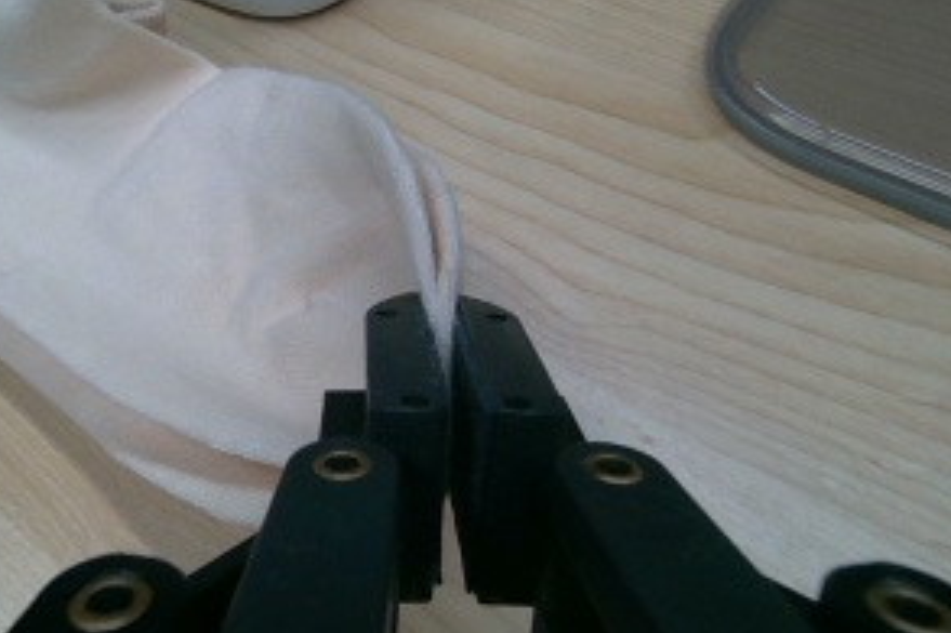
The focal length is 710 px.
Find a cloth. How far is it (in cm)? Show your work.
Pixel: (163, 212)
Edges: (5, 358), (241, 69)
Size in pixels = sqrt((241 - 5)^2 + (358 - 69)^2) = 373 px
True size: about 8.0 cm
Distance = focal length * true size / size in pixels = 710 * 8.0 / 373 = 15.2 cm
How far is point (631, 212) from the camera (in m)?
0.16
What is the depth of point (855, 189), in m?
0.16
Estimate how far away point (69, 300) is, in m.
0.15
